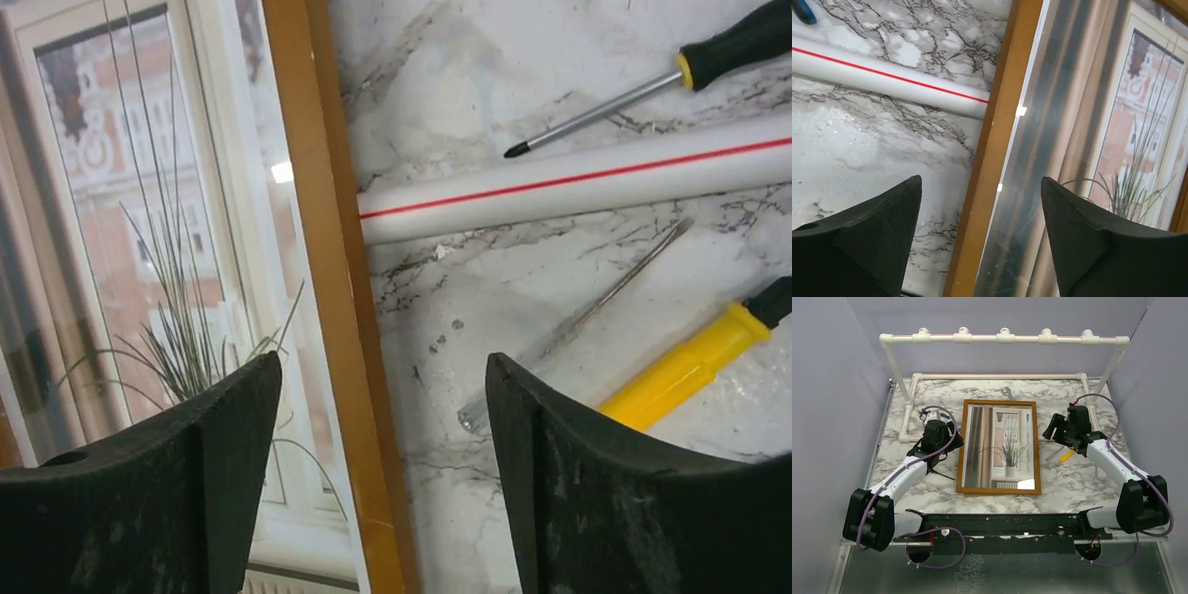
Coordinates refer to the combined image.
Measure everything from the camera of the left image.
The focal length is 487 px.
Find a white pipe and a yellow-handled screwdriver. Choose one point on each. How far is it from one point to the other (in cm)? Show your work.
White pipe: pixel (570, 186), depth ≈ 19.1 cm
Yellow-handled screwdriver: pixel (681, 372), depth ≈ 19.9 cm
Gap across the image ≈ 9.0 cm
Depth gap = 19.9 - 19.1 = 0.8 cm
Distance = √(gap across the image² + depth gap²) = √(9.0² + 0.8²) = 9.0 cm
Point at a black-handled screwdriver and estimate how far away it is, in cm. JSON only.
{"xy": [730, 56], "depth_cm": 17.6}
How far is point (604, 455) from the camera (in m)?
0.070
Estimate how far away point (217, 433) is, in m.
0.099
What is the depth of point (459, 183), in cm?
21.0
